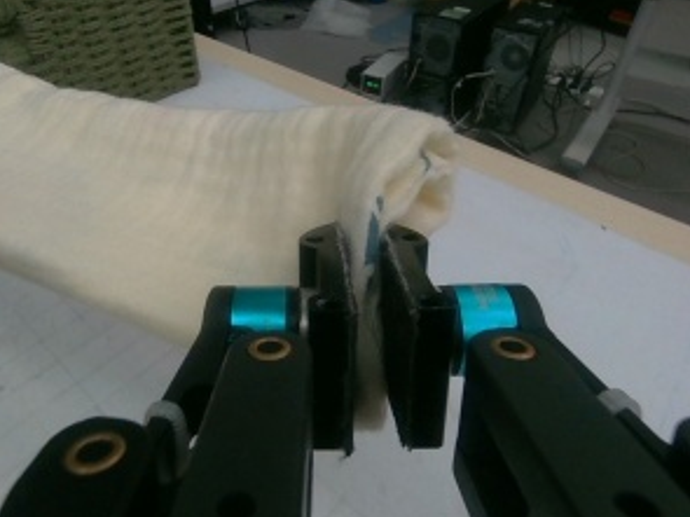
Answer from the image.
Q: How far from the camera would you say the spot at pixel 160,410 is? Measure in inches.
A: 2.4 in.
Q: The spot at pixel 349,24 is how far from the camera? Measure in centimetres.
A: 249.3 cm.
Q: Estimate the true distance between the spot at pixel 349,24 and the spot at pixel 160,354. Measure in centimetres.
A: 253.5 cm.
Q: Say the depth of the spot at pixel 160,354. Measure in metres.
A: 0.266 m.
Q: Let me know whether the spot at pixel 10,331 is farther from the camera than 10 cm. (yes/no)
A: Yes.
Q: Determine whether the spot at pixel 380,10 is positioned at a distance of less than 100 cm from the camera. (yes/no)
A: No.
